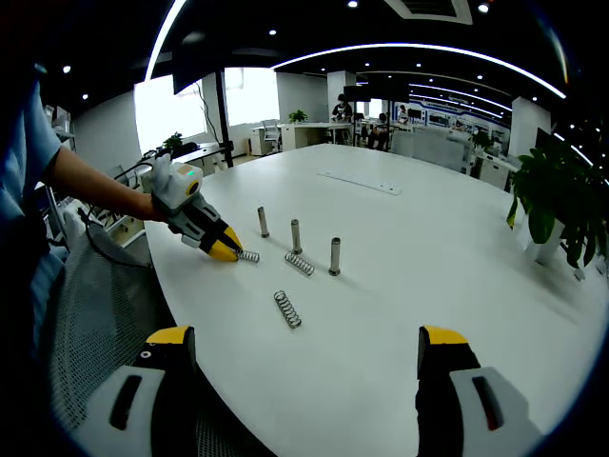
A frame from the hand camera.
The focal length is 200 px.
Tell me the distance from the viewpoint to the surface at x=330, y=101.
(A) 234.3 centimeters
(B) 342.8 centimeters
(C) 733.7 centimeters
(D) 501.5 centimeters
(D) 501.5 centimeters
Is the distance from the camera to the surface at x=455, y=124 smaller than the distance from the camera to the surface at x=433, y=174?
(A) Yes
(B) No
(B) No
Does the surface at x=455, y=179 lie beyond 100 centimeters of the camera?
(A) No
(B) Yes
(A) No
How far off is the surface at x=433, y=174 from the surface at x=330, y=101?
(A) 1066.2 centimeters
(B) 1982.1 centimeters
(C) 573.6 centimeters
(C) 573.6 centimeters
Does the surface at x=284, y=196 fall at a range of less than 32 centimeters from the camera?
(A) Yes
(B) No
(B) No
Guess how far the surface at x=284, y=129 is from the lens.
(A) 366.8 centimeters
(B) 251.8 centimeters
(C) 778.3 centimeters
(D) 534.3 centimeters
(A) 366.8 centimeters
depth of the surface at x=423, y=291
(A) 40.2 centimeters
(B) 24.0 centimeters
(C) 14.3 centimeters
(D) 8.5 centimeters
(B) 24.0 centimeters
